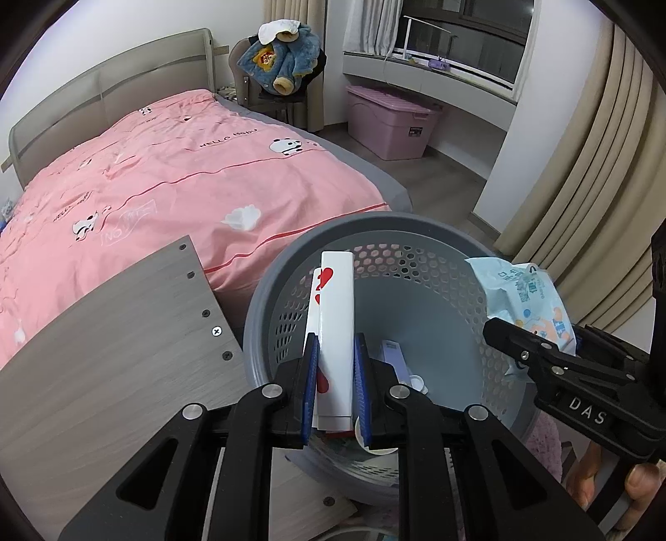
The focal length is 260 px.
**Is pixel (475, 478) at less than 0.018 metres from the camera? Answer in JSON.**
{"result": false}

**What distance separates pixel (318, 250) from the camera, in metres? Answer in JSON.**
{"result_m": 0.240}

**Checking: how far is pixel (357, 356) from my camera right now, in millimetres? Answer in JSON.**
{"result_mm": 100}

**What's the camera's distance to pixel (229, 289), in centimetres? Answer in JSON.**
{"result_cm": 35.9}

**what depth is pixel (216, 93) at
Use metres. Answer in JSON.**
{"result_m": 1.505}

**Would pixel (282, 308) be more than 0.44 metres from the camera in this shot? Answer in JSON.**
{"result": false}

